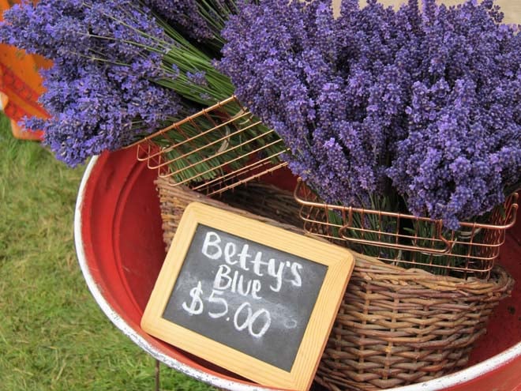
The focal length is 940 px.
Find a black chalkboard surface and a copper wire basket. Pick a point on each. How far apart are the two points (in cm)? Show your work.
Black chalkboard surface: at (245, 295), depth ≈ 128.3 cm
Copper wire basket: at (410, 234), depth ≈ 131.0 cm
Gap across the image ≈ 24.4 cm
Depth gap = 131.0 - 128.3 = 2.7 cm
Distance = √(gap across the image² + depth gap²) = √(24.4² + 2.7²) = 24.5 cm
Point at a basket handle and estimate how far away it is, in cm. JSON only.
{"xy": [396, 245], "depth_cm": 122.7}
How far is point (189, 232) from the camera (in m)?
1.345
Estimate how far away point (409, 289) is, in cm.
122.7
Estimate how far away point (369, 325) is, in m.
1.267
